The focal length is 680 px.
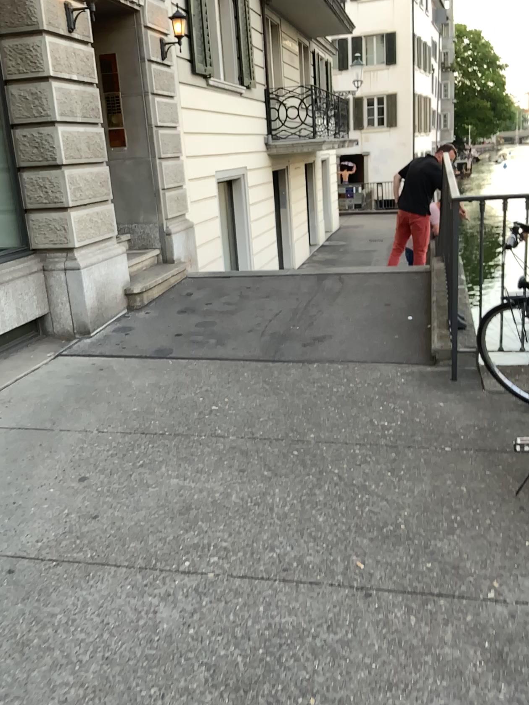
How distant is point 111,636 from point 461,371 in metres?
2.94

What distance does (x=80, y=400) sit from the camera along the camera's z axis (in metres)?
4.18

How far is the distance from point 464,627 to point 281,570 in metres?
0.65

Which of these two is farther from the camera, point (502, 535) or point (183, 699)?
point (502, 535)

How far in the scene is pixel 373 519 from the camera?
8.85ft

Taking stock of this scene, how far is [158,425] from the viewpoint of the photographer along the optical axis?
3.71 m

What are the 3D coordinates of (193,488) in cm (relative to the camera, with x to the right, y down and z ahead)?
(-31, 60, 301)

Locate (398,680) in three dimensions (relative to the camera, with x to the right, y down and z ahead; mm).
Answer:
(376, 918, 1909)

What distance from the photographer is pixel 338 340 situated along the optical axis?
194 inches

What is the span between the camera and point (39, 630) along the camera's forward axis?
2.19 m

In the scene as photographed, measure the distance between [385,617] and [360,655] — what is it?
0.18 m

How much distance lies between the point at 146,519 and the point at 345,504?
32.2 inches

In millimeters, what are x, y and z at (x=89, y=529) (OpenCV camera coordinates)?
(-697, 705, 2726)

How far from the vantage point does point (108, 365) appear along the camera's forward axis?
479 centimetres

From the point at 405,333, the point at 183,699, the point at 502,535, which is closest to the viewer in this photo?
the point at 183,699

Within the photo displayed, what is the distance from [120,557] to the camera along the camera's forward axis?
2.53 meters

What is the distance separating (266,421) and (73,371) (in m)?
1.71

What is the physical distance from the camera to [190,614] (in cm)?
222

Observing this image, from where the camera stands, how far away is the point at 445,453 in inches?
127

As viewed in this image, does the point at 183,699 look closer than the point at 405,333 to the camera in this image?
Yes

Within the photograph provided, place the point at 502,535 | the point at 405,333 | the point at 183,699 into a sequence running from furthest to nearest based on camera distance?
the point at 405,333 > the point at 502,535 > the point at 183,699

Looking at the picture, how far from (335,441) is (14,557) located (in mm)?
1588
